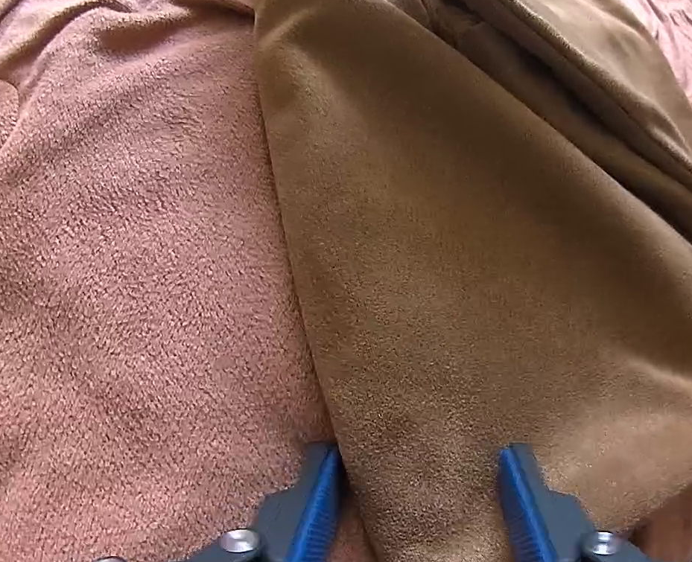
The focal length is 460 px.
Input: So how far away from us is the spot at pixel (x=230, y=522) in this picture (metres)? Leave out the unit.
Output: 0.098
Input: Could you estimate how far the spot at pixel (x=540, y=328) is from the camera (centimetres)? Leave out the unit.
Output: 12.1
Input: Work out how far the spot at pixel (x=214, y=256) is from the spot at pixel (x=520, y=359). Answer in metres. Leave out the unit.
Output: 0.087
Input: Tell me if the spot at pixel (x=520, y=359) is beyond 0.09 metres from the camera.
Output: Yep.
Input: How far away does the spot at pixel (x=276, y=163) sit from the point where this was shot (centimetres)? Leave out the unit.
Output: 12.8
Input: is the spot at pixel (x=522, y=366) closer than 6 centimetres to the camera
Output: Nope.
